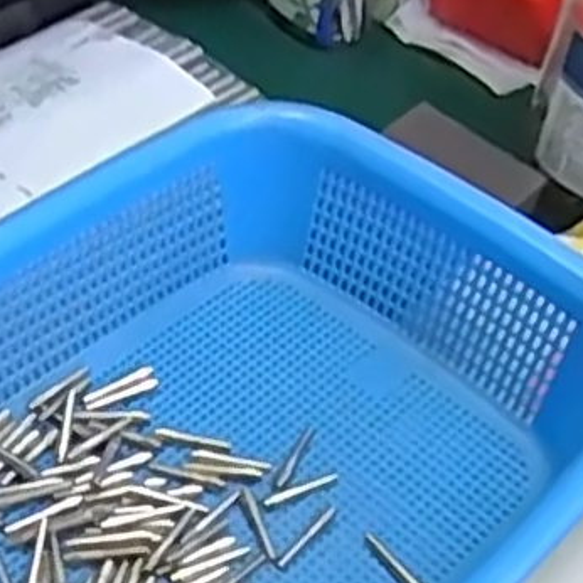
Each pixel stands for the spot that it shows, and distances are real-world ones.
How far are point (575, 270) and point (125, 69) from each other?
246 mm

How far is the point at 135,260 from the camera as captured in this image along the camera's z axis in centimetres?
42.8

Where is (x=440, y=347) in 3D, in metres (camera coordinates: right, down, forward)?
(0.058, 0.023, 0.437)

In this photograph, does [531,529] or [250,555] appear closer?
[531,529]

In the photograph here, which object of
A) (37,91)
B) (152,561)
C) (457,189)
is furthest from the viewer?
(37,91)

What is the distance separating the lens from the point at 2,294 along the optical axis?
386mm

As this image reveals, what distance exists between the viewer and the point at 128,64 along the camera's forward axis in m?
0.529

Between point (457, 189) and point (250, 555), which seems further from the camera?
point (457, 189)

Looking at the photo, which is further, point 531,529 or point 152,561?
point 152,561

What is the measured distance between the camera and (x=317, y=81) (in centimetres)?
63.0

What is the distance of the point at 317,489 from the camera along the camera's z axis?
39.1 centimetres

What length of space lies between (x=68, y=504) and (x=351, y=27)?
1.056 ft

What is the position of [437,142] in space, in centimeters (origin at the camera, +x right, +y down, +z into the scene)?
(6.4, -6.6, 50.6)

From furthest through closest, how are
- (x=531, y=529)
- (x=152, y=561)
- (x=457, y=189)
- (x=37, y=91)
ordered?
(x=37, y=91)
(x=457, y=189)
(x=152, y=561)
(x=531, y=529)

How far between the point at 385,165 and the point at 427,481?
118 millimetres

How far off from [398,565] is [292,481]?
0.161ft

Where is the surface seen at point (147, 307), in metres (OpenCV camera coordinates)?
(-0.058, 0.006, 0.440)

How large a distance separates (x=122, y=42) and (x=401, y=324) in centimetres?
21.2

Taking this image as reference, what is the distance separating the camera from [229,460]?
0.396m

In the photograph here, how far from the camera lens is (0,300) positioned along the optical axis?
386mm

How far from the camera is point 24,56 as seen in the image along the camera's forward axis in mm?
540

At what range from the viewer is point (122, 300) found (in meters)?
0.430

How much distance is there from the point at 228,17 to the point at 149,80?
0.404 ft
